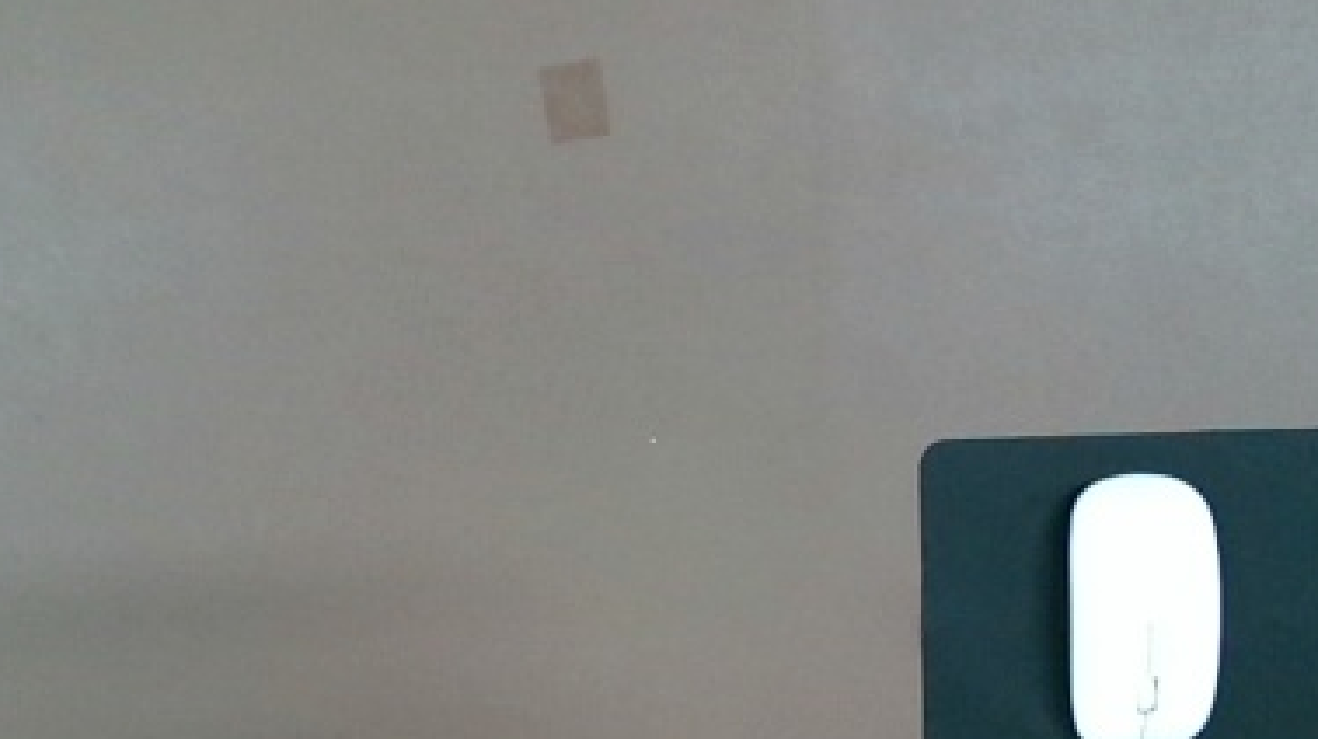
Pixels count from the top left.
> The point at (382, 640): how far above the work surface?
about 0 millimeters
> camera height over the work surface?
about 541 millimeters
